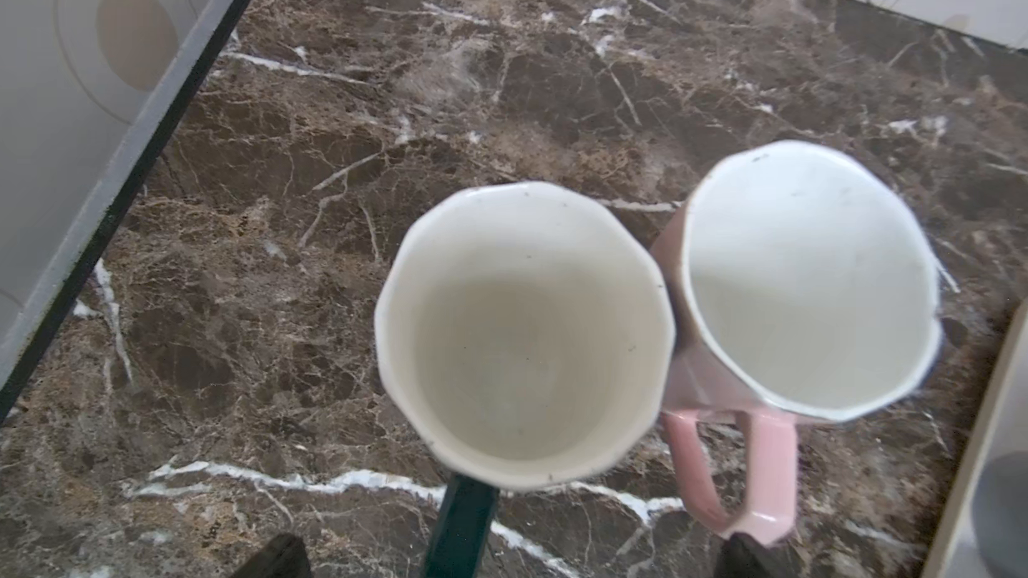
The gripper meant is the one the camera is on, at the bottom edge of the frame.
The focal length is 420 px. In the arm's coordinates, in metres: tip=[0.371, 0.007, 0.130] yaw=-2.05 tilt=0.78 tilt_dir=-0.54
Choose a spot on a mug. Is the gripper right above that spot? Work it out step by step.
Mug: pixel (793, 253)
Going straight down, the gripper lands at: (492, 511)
Offset right in the image ≈ 0.112 m
Offset up in the image ≈ 0.092 m
Image right, in the arm's axes = (cos(yaw), sin(yaw)) = (cos(-2.05), sin(-2.05)) = (-0.461, -0.887)
Image up, in the arm's axes = (-sin(yaw), cos(yaw)) = (0.887, -0.461)
Move = offset right × image right + offset up × image up = 0.112 × (-0.461, -0.887) + 0.092 × (0.887, -0.461) = (0.030, -0.142) m
Target = tip + move = (0.371, 0.007) + (0.030, -0.142) = (0.401, -0.135) m
Length of the move = √(0.030² + (-0.142)²) = 0.145 m
Lined up (within 0.02 m)? 0.145 ≥ 0.02, so no
